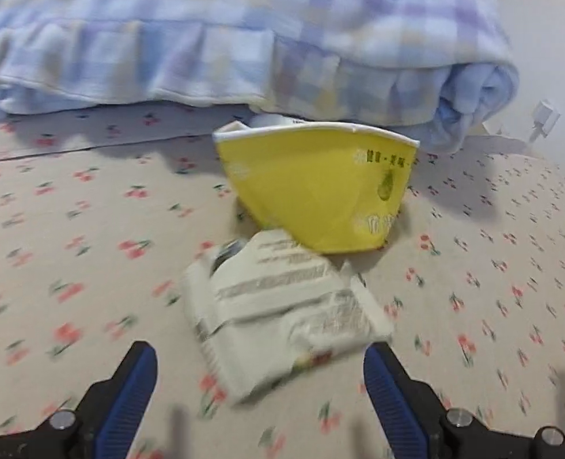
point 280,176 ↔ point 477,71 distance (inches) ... 6.6
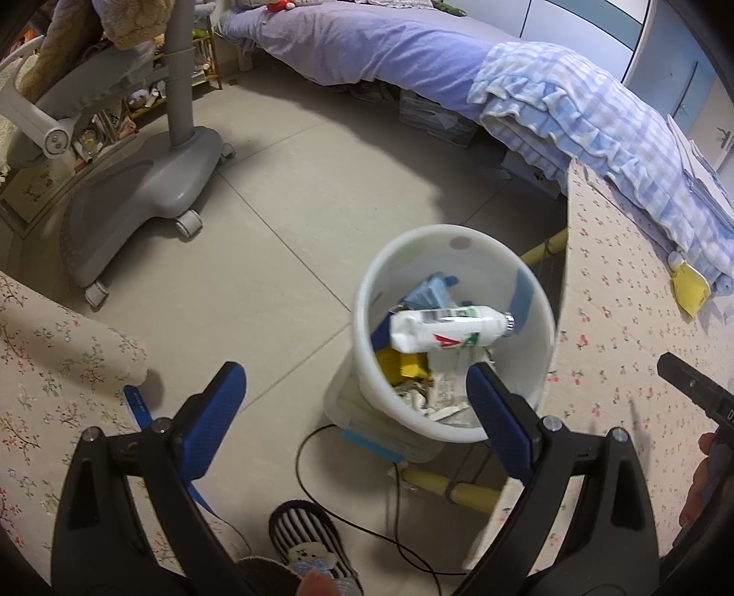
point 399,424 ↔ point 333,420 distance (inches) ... 3.4
